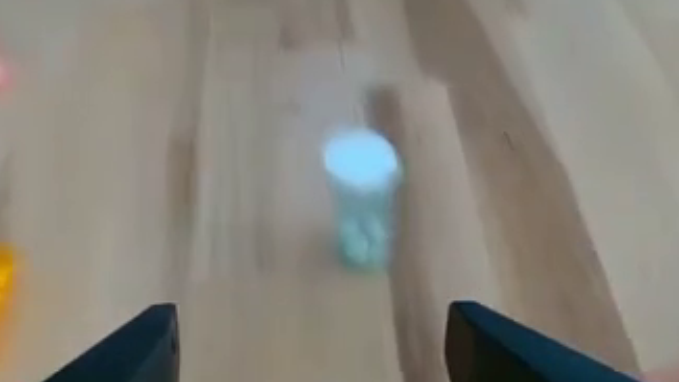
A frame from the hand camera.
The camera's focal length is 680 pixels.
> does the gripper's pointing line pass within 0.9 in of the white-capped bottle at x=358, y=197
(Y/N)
N.
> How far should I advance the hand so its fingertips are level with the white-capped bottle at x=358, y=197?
14.8 cm.
